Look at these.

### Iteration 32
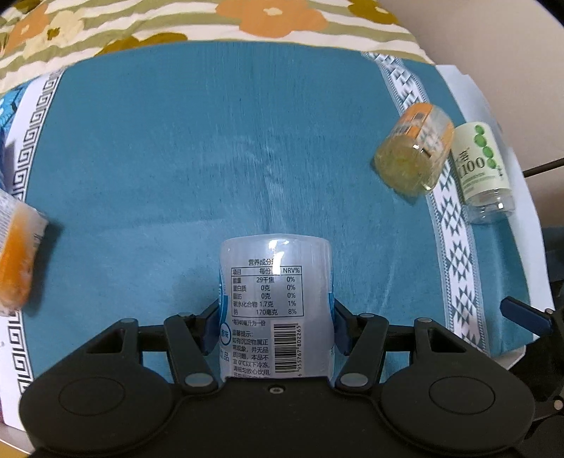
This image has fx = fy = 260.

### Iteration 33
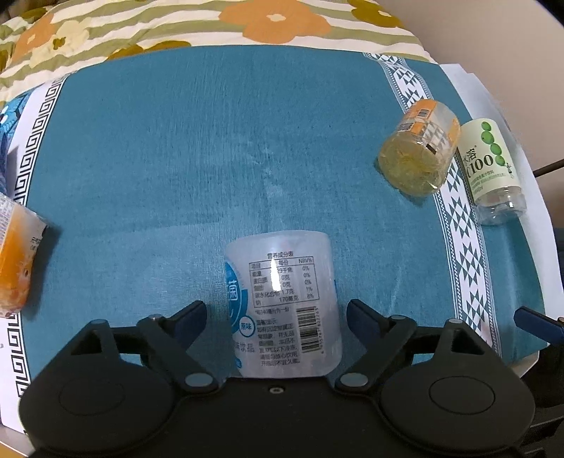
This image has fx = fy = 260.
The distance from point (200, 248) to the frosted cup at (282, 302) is 3.4 in.
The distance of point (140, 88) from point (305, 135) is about 6.7 in.
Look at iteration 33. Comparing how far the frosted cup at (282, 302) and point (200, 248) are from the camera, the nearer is the frosted cup at (282, 302).
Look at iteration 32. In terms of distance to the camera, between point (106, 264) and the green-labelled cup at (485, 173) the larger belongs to the green-labelled cup at (485, 173).
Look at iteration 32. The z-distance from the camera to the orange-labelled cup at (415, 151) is 6.8 in.
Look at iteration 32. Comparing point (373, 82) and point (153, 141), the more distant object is point (373, 82).
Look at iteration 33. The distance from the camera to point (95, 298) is 6.2 in.
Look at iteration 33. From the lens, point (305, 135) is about 8.3 in away.
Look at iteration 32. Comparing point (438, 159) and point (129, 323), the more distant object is point (438, 159).
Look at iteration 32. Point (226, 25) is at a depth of 17.7 in.
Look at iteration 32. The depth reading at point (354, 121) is 9.1 in.
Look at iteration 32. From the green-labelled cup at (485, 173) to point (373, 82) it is 6.4 in.
